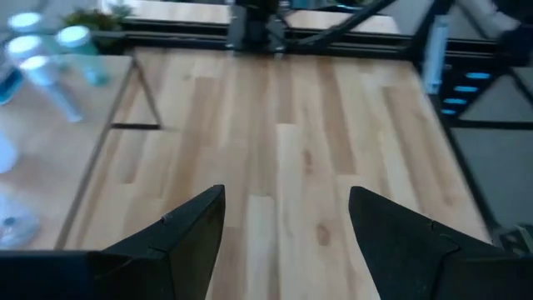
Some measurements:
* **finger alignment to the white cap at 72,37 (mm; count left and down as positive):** (218, -74)
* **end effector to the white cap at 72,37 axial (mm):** 210
